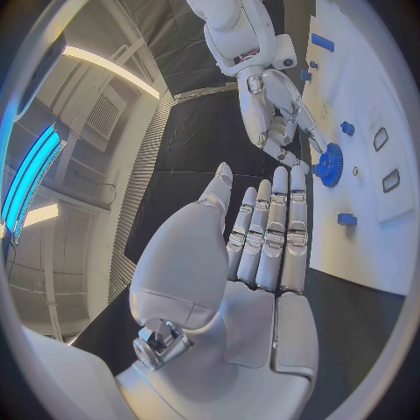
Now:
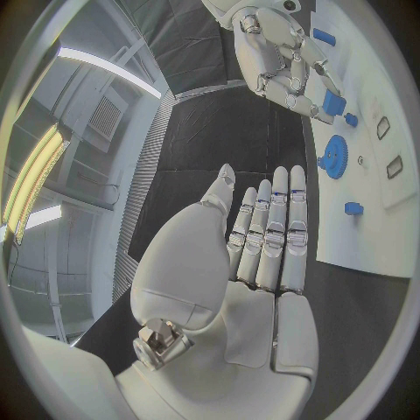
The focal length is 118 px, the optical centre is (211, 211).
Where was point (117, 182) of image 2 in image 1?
[114, 181]
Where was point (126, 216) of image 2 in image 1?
[122, 216]
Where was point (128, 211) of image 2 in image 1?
[124, 211]
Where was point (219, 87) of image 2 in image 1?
[217, 88]
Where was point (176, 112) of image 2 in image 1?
[174, 113]
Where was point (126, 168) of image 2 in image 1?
[123, 167]
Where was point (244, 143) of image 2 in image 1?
[241, 146]
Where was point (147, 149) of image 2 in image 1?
[145, 149]
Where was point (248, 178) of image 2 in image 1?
[244, 180]
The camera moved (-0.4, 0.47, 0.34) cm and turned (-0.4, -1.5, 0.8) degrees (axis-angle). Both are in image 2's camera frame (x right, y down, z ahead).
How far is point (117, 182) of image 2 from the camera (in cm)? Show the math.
Same point in image 1: (114, 181)
Lens distortion: too large to triangulate
Depth: about 142.2 cm
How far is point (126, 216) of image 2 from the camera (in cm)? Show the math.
Same point in image 1: (122, 216)
Lens distortion: too large to triangulate
Depth: about 123.0 cm
